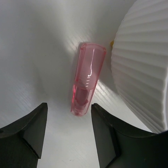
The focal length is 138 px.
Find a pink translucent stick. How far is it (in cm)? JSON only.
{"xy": [86, 84], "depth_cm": 15.3}
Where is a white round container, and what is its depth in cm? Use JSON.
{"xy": [144, 70], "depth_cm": 8.3}
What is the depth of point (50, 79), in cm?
15.6
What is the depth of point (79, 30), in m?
0.142
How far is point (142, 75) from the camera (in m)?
0.084
